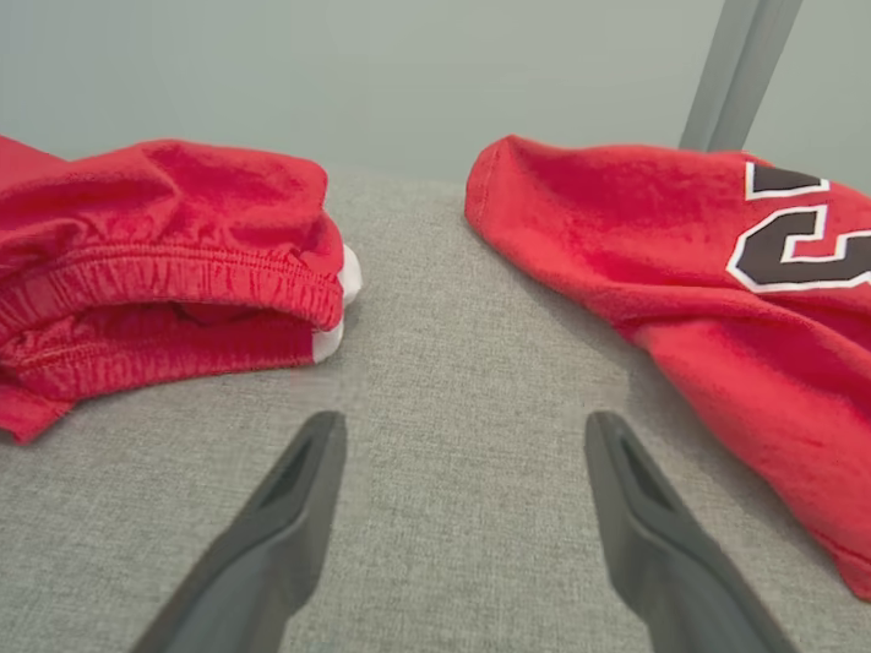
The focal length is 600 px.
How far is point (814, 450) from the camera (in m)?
0.17
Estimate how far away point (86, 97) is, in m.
0.64
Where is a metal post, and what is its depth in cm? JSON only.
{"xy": [760, 10], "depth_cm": 53.4}
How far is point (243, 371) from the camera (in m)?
0.21
